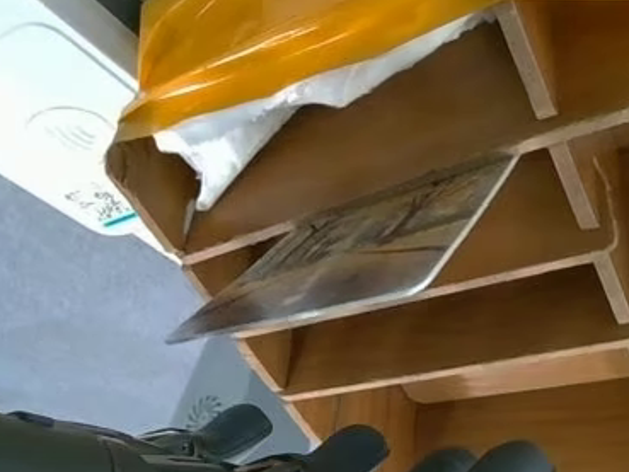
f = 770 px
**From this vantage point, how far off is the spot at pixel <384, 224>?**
14.0 cm

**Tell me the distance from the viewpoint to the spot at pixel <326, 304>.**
11.3 cm

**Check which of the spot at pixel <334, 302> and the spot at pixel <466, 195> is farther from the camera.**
the spot at pixel <466, 195>

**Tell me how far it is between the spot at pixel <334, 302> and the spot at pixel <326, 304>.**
0.2 cm

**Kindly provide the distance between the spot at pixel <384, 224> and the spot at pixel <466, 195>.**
1.6 cm

